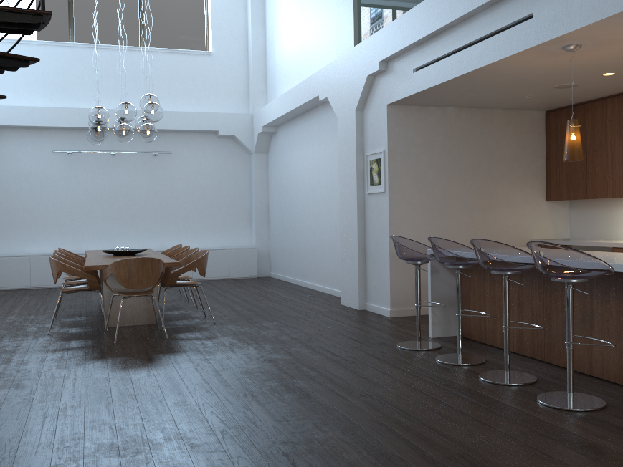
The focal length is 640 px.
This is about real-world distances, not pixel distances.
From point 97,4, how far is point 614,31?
34.8 ft

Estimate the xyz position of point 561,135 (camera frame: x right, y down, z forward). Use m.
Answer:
(3.10, -1.22, 7.94)

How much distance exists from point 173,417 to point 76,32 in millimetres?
10684

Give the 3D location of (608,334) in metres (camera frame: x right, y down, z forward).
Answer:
(2.06, 0.70, 4.48)

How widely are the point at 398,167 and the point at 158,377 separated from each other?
396 cm

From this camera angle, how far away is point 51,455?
321 centimetres

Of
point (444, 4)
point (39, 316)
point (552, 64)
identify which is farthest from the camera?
point (39, 316)

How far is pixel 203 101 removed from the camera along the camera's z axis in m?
12.9

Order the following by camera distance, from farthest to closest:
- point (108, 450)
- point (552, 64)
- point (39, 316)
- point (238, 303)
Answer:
point (238, 303)
point (39, 316)
point (552, 64)
point (108, 450)

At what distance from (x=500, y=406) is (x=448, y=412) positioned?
36 cm

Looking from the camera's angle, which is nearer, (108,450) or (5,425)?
(108,450)

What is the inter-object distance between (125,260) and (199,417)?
2.79m

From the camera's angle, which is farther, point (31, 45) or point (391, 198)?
point (31, 45)

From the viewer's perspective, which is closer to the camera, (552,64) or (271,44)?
(552,64)

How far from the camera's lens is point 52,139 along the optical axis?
12.0 m

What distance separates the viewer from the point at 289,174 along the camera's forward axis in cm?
1175

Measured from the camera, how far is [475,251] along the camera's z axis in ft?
15.2

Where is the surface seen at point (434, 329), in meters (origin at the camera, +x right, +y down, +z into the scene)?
(1.20, 0.93, 6.21)

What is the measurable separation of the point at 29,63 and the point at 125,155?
28.4 ft

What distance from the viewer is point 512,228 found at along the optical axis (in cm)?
807

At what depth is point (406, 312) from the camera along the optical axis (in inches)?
298

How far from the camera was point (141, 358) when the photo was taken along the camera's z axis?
547 centimetres

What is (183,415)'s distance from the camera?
3843mm
